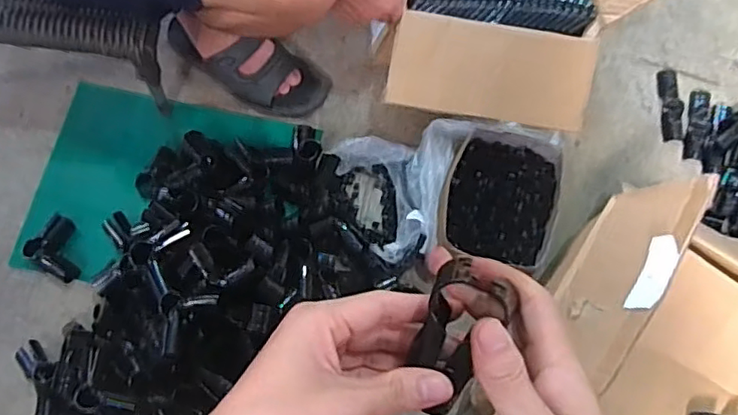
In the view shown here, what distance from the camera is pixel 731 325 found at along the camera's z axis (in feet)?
2.673

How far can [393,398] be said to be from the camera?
31.8 centimetres

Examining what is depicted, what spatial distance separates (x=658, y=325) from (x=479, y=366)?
577mm

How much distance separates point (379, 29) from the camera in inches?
39.09

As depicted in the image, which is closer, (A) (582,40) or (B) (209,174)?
(B) (209,174)

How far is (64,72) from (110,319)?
0.430 metres

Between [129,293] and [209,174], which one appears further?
[209,174]

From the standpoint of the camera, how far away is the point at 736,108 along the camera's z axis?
1050 mm

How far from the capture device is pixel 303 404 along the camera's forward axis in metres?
0.302

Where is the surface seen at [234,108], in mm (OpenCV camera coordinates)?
(-220, -158, 943)

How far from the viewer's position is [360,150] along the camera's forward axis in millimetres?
923

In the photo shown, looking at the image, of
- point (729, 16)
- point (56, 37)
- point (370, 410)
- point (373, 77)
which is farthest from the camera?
point (729, 16)

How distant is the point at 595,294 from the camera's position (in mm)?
721

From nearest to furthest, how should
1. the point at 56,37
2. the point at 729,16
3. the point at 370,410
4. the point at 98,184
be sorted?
the point at 370,410 → the point at 56,37 → the point at 98,184 → the point at 729,16

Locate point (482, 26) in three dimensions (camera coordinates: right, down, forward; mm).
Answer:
(158, -262, 912)

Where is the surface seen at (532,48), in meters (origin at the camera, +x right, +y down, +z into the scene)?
(0.231, -0.232, 0.928)

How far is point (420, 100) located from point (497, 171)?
0.502 feet

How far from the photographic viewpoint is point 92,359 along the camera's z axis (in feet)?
2.329

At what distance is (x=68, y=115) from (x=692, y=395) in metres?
0.949

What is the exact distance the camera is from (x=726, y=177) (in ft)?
3.259

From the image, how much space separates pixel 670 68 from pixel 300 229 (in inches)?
27.28

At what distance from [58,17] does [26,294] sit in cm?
38.2

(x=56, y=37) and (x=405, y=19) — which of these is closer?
(x=56, y=37)
